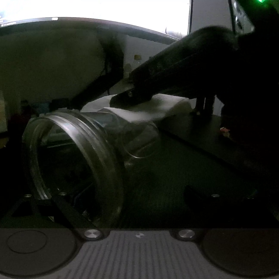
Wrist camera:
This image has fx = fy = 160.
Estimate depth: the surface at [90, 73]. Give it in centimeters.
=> 71.2 cm
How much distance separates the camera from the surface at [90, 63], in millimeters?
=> 693 mm
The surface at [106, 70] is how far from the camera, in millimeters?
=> 739 mm
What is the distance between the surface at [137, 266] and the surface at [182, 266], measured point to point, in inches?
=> 0.6 in
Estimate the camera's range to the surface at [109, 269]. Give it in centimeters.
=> 3.7 cm
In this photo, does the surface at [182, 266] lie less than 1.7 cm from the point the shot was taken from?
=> nope
